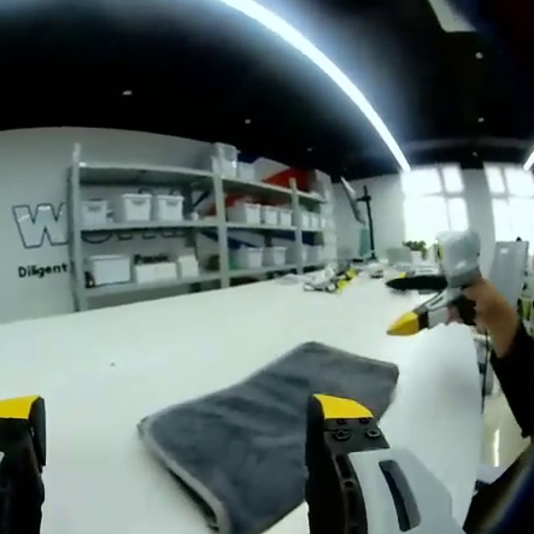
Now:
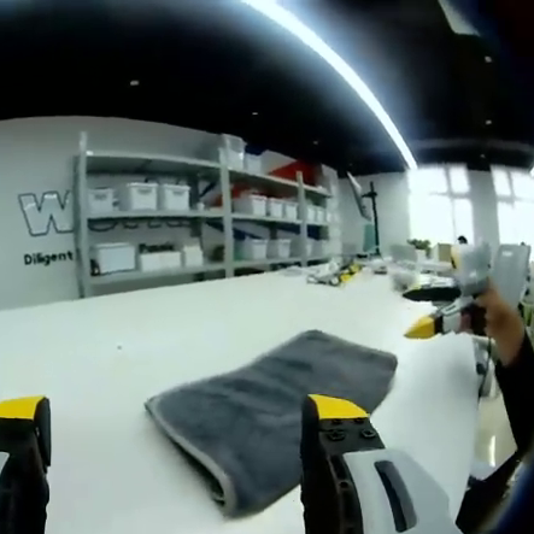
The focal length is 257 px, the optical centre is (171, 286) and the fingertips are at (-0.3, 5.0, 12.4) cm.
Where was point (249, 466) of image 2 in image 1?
[244, 492]
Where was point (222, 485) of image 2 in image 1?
[215, 512]
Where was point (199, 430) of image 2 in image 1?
[192, 453]
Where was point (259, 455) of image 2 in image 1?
[255, 479]
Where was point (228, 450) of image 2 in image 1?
[222, 475]
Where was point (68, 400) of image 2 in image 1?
[61, 418]
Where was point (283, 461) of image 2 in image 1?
[280, 485]
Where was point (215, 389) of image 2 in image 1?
[208, 408]
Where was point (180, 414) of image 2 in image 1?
[172, 435]
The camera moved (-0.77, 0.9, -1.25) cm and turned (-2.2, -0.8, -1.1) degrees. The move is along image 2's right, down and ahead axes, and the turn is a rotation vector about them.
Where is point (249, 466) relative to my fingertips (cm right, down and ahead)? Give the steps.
Same point in image 1: (244, 492)
Lens distortion: too large to triangulate
Depth ≈ 16.8 cm
Right of the camera ≈ 6.5 cm
Down from the camera ≈ 15.0 cm
From the fingertips = (right, down, depth) − fingertips = (6.5, 15.0, 16.8) − (-0.3, 5.0, 12.4) = (6.8, 10.0, 4.4) cm
Between the fingers? no
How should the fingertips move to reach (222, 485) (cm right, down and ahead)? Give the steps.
Same point in image 1: (215, 512)
Lens distortion: too large to triangulate
Depth ≈ 15.3 cm
Right of the camera ≈ 4.0 cm
Down from the camera ≈ 15.5 cm
From the fingertips = (right, down, depth) − fingertips = (4.0, 15.5, 15.3) − (-0.3, 5.0, 12.4) = (4.3, 10.5, 2.9) cm
Between the fingers? no
